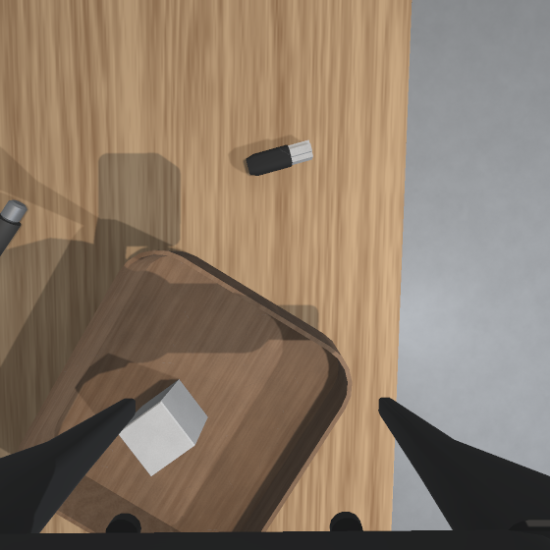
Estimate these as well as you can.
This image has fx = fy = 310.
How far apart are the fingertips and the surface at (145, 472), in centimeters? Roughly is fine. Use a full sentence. The Euclidean distance from the gripper fingertips to the surface at (145, 472) is 18 cm.
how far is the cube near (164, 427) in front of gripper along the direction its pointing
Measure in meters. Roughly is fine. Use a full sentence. The cube near (164, 427) lies ahead of the gripper tips, along the gripper axis, by 0.08 m.
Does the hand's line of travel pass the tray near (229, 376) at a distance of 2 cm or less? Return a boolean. False
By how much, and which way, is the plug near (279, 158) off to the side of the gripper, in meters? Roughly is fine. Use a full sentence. The lateral shift required before the jaws line up with the plug near (279, 158) is 0.01 m right.
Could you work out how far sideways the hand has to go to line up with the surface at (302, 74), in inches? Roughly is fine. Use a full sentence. For the fingers to line up with the surface at (302, 74), the hand should shift 1 in right.
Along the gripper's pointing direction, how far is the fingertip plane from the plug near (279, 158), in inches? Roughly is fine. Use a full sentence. Depth-wise, along the approach, the plug near (279, 158) lies in front of the fingers by 4 in.
